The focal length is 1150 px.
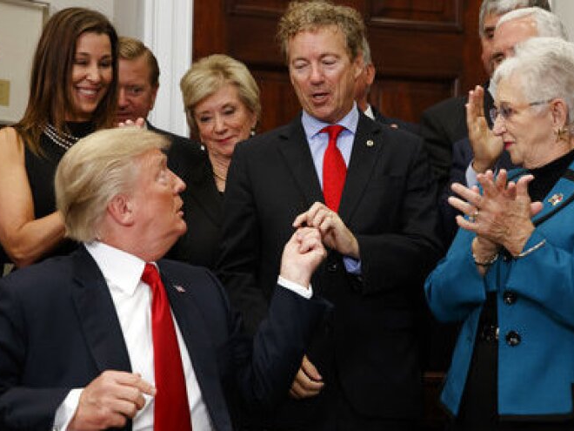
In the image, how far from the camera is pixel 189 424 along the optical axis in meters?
2.64

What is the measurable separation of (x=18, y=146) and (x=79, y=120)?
0.81 ft

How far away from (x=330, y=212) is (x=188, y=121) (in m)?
1.34

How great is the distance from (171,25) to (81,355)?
3.02m

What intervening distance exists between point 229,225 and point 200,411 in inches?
30.9

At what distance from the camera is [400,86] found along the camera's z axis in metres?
5.68

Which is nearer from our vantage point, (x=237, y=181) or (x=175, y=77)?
(x=237, y=181)

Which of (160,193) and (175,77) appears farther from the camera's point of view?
(175,77)

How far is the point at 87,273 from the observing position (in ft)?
8.90

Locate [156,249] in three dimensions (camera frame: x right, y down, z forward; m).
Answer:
(-0.32, 0.08, 2.80)

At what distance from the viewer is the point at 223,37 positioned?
5446 mm

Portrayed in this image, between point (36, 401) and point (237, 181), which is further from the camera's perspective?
point (237, 181)

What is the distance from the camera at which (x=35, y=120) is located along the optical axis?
3.73m

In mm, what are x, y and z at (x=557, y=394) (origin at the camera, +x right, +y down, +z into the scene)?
(654, 433, 2771)

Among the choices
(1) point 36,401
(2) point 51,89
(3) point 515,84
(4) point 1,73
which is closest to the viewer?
(1) point 36,401

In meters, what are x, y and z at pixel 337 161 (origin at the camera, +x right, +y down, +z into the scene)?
(0.15, -0.16, 3.42)

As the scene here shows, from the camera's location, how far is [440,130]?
412cm

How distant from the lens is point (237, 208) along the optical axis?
3365 mm

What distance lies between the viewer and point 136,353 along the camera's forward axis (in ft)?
8.68

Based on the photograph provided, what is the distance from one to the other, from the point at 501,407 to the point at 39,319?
3.71ft

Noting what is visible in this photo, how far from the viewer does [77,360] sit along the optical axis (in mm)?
2606

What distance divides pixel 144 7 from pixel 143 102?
1.11 meters

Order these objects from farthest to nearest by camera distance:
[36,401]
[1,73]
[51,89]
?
[1,73]
[51,89]
[36,401]
